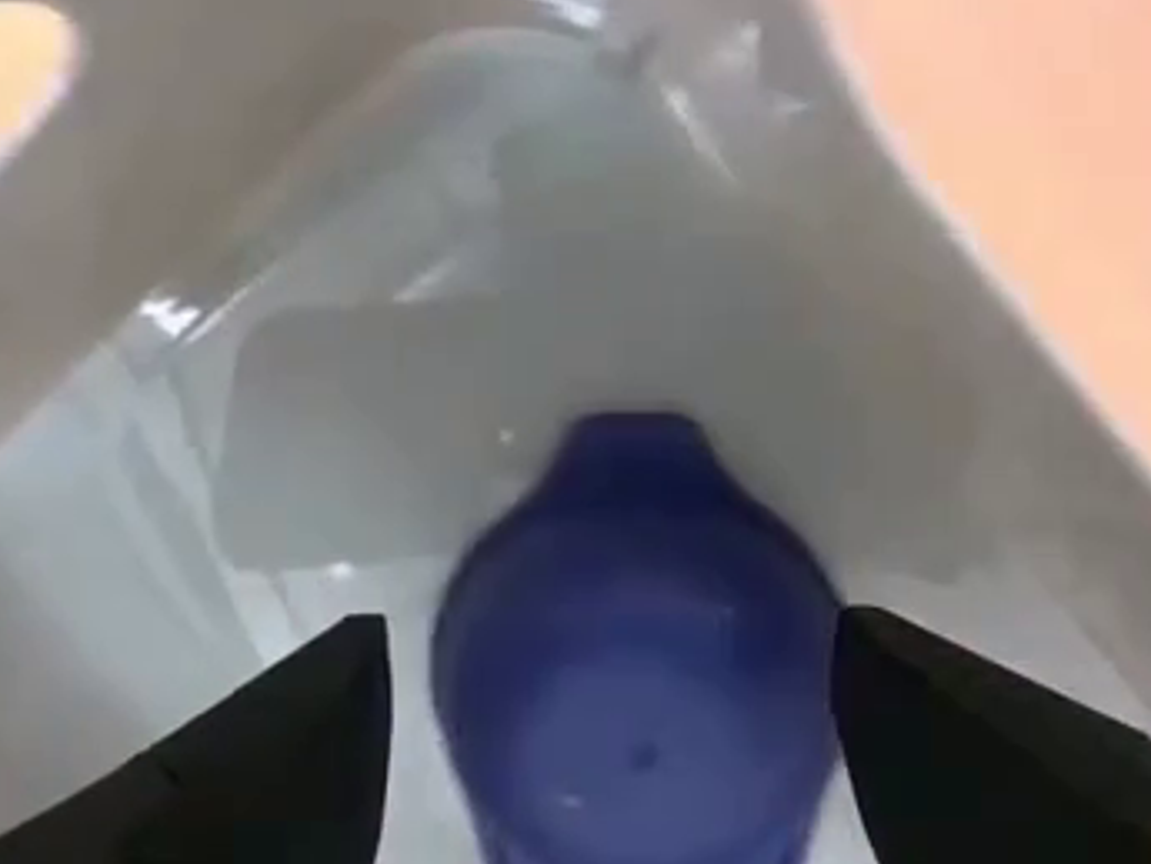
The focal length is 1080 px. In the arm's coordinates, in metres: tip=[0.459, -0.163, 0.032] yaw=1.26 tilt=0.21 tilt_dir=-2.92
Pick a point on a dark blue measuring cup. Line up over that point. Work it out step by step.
Dark blue measuring cup: pixel (632, 698)
Going straight down, the gripper lands at: (612, 629)
Gap right in the image ~ 0.002 m
Gap up in the image ~ -0.008 m
Image right, in the arm's axes = (cos(yaw), sin(yaw)) = (cos(1.26), sin(1.26)) = (0.306, 0.952)
Image up, in the arm's axes = (-sin(yaw), cos(yaw)) = (-0.952, 0.306)
Move = gap right * image right + gap up * image up = 0.002 * (0.306, 0.952) + (-0.008) * (-0.952, 0.306) = (0.008, -0.001) m
Goal = tip + move = (0.459, -0.163) + (0.008, -0.001) = (0.467, -0.164) m
Length of the move = sqrt(0.008**2 + (-0.001)**2) = 0.008 m
Already lined up (within 0.02 m)? 0.008 < 0.02, so yes
